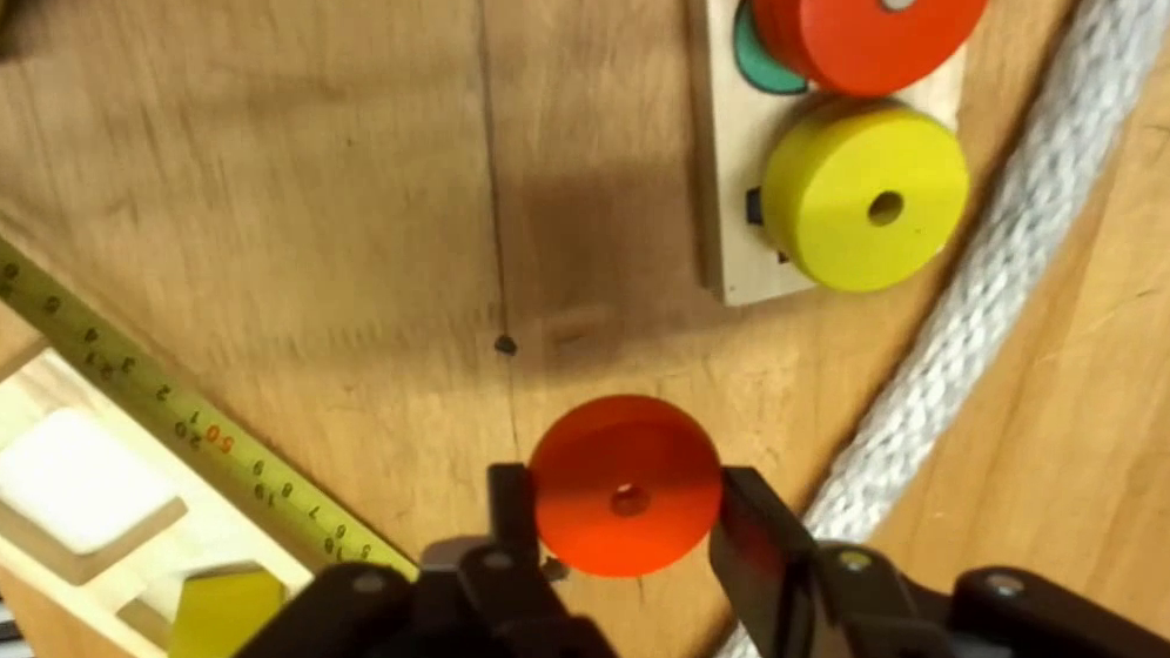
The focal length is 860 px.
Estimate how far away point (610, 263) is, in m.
0.20
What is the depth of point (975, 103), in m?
0.20
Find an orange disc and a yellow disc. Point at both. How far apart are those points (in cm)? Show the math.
Orange disc: pixel (625, 469), depth: about 16.6 cm
Yellow disc: pixel (866, 172), depth: about 16.6 cm
Difference in the image plane: about 7.4 cm
Depth difference = 16.6 - 16.6 = 0.0 cm
Straight-line distance = sqrt(difference in the image plane^2 + depth difference^2) = sqrt(7.4^2 + 0.0^2) = 7.4 cm
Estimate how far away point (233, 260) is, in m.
0.19
